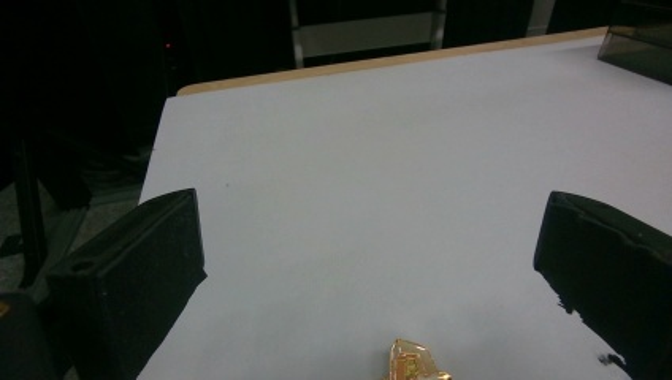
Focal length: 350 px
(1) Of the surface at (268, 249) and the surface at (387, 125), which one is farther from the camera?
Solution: The surface at (387, 125).
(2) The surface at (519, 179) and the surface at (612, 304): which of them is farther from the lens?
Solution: The surface at (519, 179).
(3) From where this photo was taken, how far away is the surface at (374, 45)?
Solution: Approx. 173 centimeters.
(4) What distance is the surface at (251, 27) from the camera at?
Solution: Approx. 154 centimeters.
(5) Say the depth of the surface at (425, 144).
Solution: Approx. 30 centimeters.
